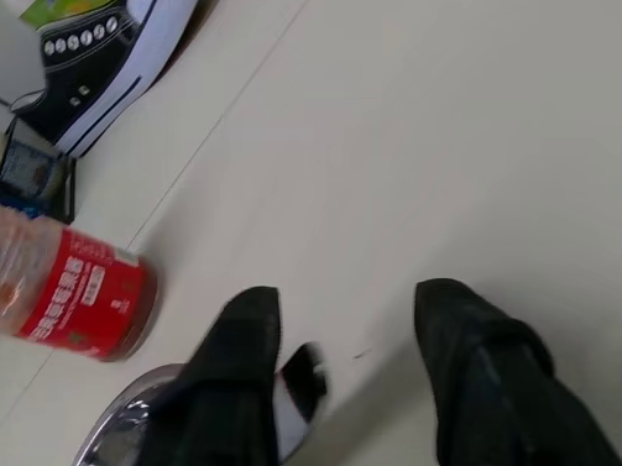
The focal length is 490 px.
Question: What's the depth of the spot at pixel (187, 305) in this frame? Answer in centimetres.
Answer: 22.3 cm

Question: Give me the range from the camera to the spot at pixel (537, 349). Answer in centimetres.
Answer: 6.7 cm

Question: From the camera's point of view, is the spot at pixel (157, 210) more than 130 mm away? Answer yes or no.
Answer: Yes

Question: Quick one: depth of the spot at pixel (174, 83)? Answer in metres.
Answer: 0.382 m

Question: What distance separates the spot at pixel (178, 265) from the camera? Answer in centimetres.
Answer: 24.6 cm

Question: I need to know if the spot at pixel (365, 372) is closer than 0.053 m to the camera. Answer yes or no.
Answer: No

